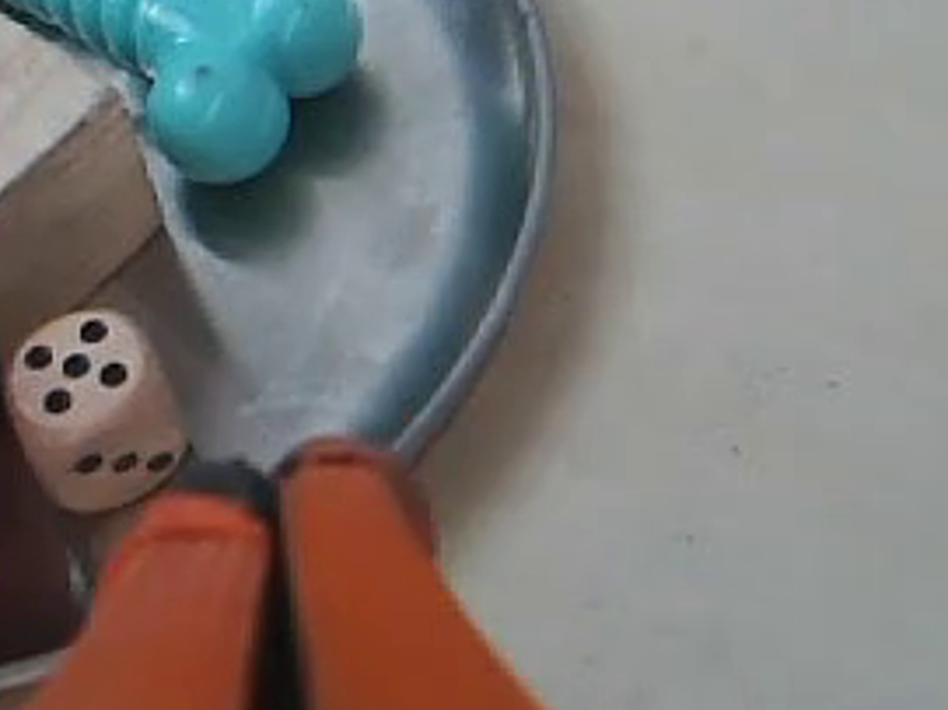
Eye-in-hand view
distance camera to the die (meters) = 0.324
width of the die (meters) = 0.029
